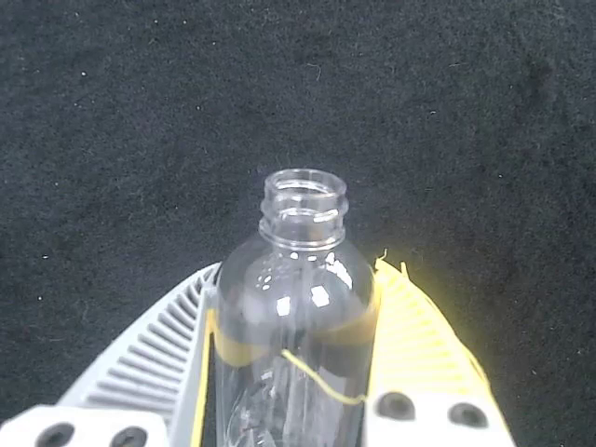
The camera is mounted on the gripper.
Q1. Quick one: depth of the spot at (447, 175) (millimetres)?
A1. ~188 millimetres.

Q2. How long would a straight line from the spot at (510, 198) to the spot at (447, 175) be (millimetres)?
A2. ~31 millimetres.

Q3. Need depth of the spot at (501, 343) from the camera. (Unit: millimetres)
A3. ~189 millimetres.

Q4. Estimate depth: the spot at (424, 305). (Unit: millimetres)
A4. ~108 millimetres.

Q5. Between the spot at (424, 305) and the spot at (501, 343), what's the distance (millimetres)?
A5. ~106 millimetres.

